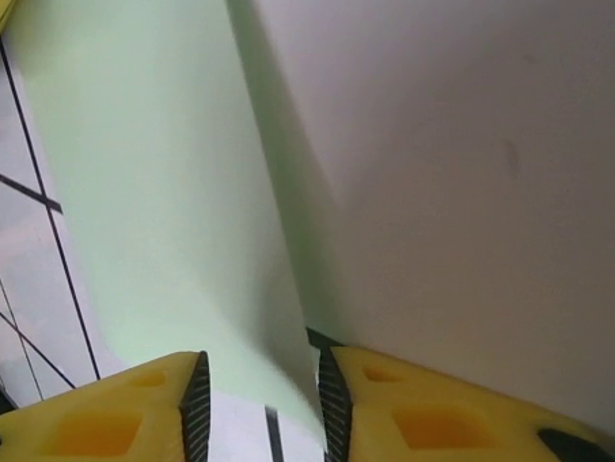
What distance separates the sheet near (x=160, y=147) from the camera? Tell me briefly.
The scene depth at the sheet near (x=160, y=147) is 11.3 cm.
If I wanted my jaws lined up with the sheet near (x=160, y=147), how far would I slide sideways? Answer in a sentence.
The left/right gap between the gripper fingers and the sheet near (x=160, y=147) measures 2.2 cm left.
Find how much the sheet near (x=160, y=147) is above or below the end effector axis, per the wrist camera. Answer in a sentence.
Relative to where the jaws point in the wrist view, the sheet near (x=160, y=147) is 2.8 cm up.
